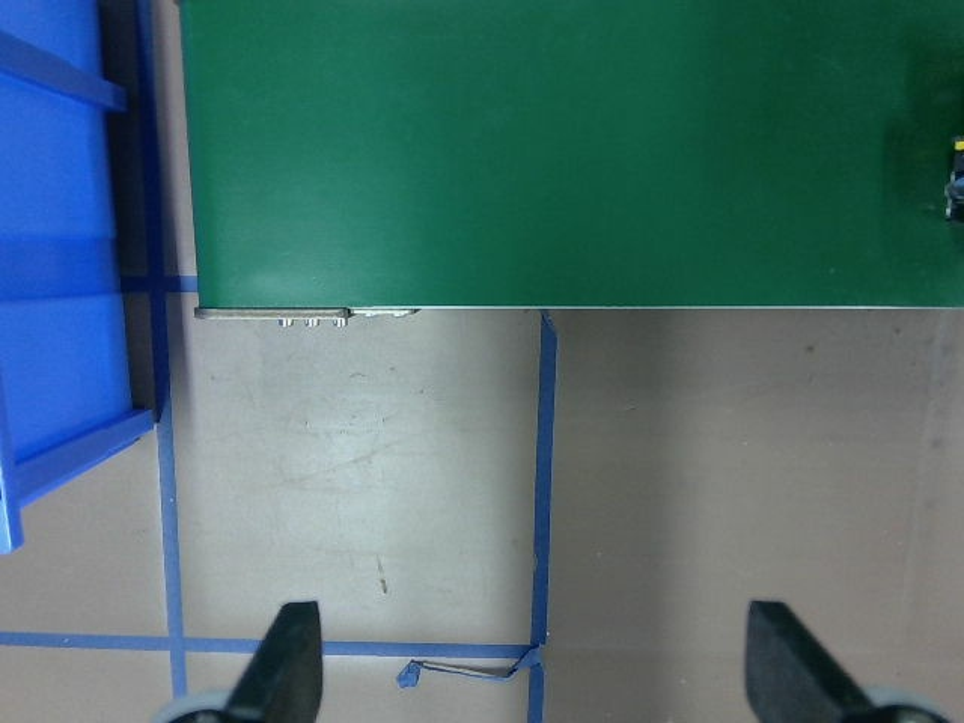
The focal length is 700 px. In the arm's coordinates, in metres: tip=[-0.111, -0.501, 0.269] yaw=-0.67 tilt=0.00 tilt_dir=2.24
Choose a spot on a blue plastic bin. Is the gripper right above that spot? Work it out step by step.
Blue plastic bin: pixel (68, 414)
Where the gripper would land: (511, 406)
Offset right in the picture ≈ -0.234 m
Offset up in the picture ≈ 0.011 m
Picture right, in the arm's axes = (cos(yaw), sin(yaw)) = (cos(-0.67), sin(-0.67)) = (0.784, -0.621)
Picture up, in the arm's axes = (-sin(yaw), cos(yaw)) = (0.621, 0.784)
Move = offset right · picture right + offset up · picture up = -0.234 · (0.784, -0.621) + 0.011 · (0.621, 0.784) = (-0.177, 0.154) m
New position = tip + move = (-0.111, -0.501) + (-0.177, 0.154) = (-0.288, -0.347) m
Length of the move = √((-0.177)² + 0.154²) = 0.235 m
Lined up (within 0.02 m)? 0.235 ≥ 0.02, so no
